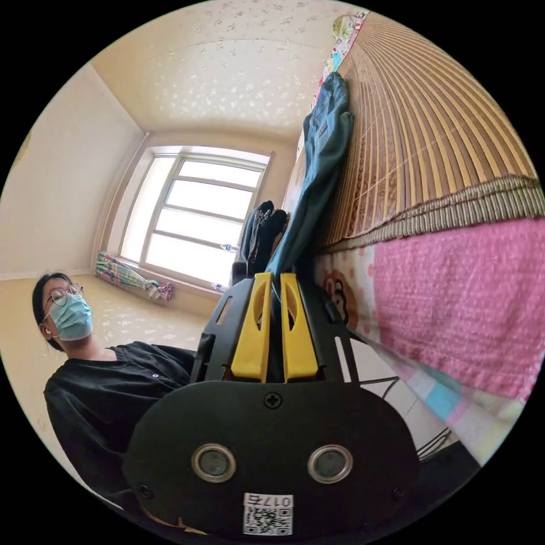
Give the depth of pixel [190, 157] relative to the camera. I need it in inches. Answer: Roughly 71.9 in from the viewpoint.
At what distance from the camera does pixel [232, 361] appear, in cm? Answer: I'd estimate 6.3 cm.
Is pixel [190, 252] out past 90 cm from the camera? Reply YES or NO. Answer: YES
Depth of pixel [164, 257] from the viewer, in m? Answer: 1.911 m or so.
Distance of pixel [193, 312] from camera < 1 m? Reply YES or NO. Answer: NO
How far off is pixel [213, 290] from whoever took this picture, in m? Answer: Maybe 1.863 m.
